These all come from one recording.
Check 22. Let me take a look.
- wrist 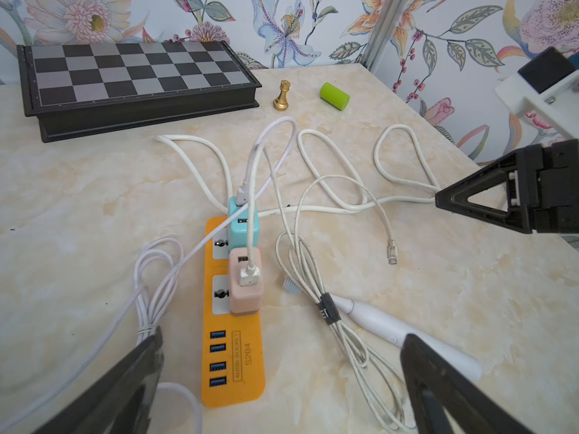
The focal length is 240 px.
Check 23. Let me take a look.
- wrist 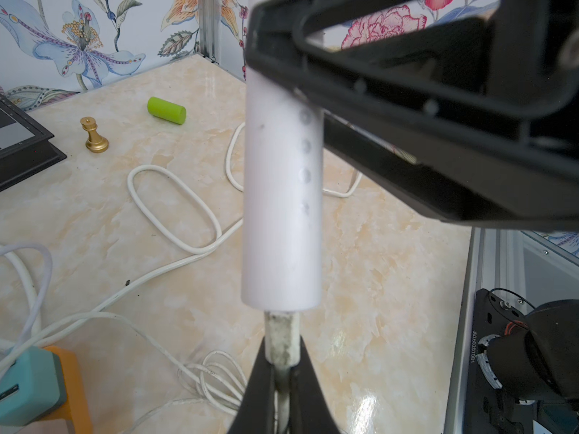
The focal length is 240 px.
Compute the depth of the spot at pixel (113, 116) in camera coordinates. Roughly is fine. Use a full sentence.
Seen from the camera, the spot at pixel (113, 116) lies at a depth of 0.41 m.
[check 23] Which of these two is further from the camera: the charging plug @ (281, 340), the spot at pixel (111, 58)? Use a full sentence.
Between the charging plug @ (281, 340) and the spot at pixel (111, 58), the more distant from the lens is the spot at pixel (111, 58).
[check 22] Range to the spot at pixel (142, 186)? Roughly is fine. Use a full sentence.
The camera sees the spot at pixel (142, 186) at a depth of 0.30 m.
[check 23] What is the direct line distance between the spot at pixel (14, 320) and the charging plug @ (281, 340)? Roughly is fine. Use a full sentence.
Measured point to point, the spot at pixel (14, 320) and the charging plug @ (281, 340) are 0.32 m apart.
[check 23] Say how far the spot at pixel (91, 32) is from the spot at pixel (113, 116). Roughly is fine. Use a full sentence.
The real-world distance between the spot at pixel (91, 32) and the spot at pixel (113, 116) is approximately 0.16 m.
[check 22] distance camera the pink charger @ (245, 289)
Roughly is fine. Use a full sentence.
Along the camera's viewing axis, the pink charger @ (245, 289) is 0.19 m out.
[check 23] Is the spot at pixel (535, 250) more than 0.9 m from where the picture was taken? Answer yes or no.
No
